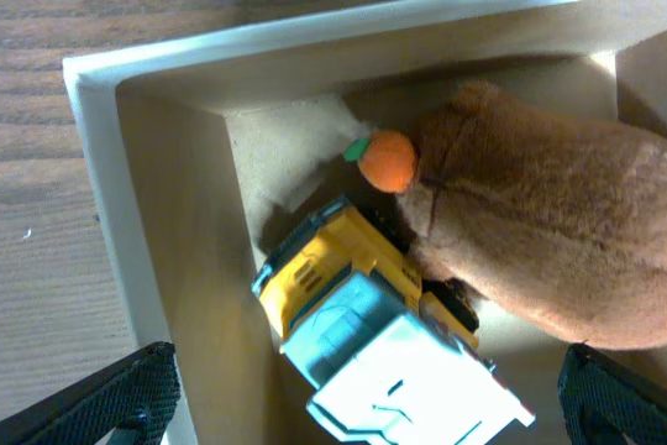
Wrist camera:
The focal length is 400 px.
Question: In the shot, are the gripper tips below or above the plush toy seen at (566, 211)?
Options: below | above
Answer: below

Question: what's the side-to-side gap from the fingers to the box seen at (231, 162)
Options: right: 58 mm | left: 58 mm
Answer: left: 58 mm

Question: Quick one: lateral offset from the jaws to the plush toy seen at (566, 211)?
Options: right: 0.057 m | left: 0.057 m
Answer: right: 0.057 m

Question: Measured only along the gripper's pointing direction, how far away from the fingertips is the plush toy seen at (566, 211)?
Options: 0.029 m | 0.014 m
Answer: 0.029 m

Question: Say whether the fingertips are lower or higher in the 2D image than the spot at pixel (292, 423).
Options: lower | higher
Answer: higher

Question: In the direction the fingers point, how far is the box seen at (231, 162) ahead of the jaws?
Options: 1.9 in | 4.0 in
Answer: 4.0 in

